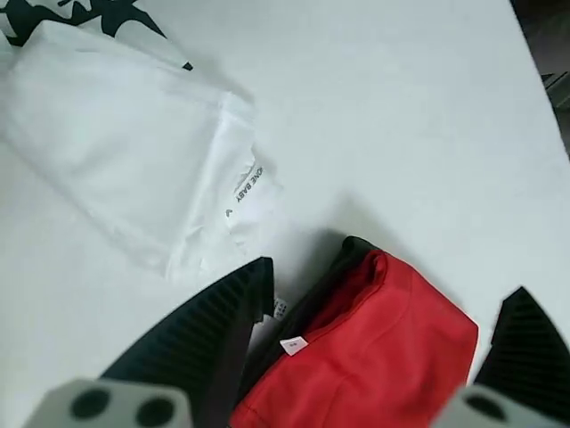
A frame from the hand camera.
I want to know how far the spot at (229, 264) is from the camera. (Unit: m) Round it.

About 0.27 m from the camera.

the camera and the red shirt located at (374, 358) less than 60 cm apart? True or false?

True.

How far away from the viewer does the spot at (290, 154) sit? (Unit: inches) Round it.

The depth is 11 in.

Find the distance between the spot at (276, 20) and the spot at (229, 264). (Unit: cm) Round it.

I get 16 cm.

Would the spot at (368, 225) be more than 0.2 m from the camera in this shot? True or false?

True.

